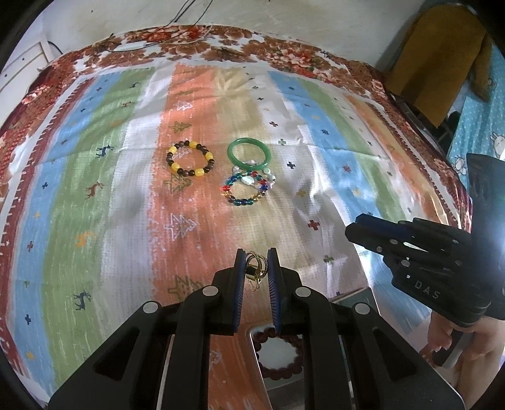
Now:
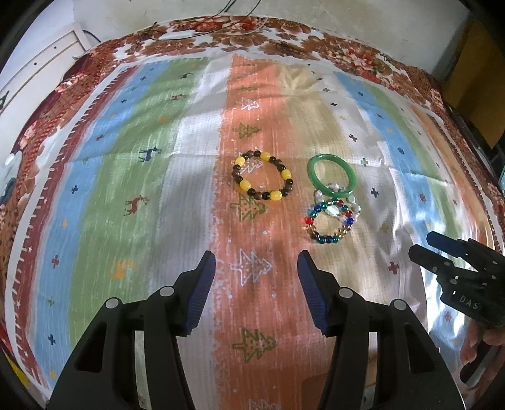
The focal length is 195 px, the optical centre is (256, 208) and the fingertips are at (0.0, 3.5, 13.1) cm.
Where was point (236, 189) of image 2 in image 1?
[169, 170]
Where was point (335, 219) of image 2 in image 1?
[251, 187]
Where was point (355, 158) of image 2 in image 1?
[273, 140]
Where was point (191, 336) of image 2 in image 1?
[134, 284]
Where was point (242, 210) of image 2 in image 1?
[172, 185]
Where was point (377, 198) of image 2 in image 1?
[294, 169]
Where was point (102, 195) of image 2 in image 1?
[67, 186]
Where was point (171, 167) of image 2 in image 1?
[120, 160]
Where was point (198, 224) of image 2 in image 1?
[139, 197]
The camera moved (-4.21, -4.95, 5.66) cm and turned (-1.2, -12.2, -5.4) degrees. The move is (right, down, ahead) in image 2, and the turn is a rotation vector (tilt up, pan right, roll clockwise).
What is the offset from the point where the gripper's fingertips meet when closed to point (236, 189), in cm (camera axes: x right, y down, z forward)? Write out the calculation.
In image 1: (169, 170)
Lens distortion: too large to triangulate
Depth by eye ≈ 23.4 cm
Right of the camera = (x - centre x) · depth / focal length = (236 - 256) · 23.4 / 195 = -2.4 cm
Down from the camera = (y - centre y) · depth / focal length = (189 - 208) · 23.4 / 195 = -2.3 cm
Offset = (right, down, depth) - fingertips = (-2.4, -2.3, 23.4) - (0.0, 3.5, 13.1) = (-2.4, -5.8, 10.3) cm
Between the fingers? no
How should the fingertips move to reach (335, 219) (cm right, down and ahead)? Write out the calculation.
In image 1: (251, 187)
Lens distortion: too large to triangulate
Depth by eye ≈ 23.2 cm
Right of the camera ≈ 10.1 cm
Down from the camera ≈ 1.4 cm
Offset = (right, down, depth) - fingertips = (10.1, 1.4, 23.2) - (0.0, 3.5, 13.1) = (10.1, -2.1, 10.1) cm
Between the fingers? no
